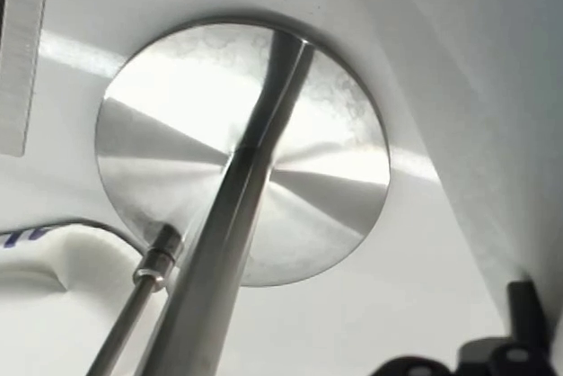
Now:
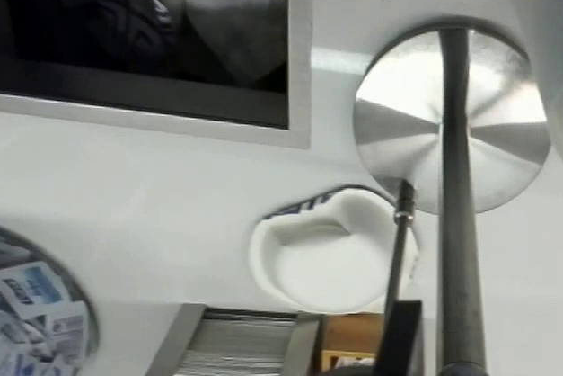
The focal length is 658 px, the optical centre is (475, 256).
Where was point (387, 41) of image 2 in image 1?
[167, 25]
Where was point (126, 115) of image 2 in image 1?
out of view
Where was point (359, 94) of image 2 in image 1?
[110, 90]
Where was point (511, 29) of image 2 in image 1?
[348, 46]
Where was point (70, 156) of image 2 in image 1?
out of view
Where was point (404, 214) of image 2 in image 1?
[151, 273]
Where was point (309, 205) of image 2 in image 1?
[8, 239]
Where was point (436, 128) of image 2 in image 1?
[223, 158]
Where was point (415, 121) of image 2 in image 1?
[191, 144]
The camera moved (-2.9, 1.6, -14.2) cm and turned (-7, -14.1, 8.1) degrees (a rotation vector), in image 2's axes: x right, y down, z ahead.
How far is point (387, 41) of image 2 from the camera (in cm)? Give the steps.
In image 1: (167, 25)
Lens distortion: small
With the camera's turn undone = (167, 25) rotated by (7, 14.1, -8.1) degrees = (305, -12)
Shift in x = 305 − 387 = -82 px
Pixels from centre = 305 − 475 = -170 px
Depth = (focal length × move right − pixels from centre × move ahead) / shift = (658 × (-2.9) − (-170) × (-14.2)) / (-82) = (-1908.2 − 2414) / (-82) = -4322.2 / (-82) = 52.7 cm
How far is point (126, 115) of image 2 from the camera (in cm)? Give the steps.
In image 1: out of view, so can't triangulate
Estimated depth ≈ 55.0 cm
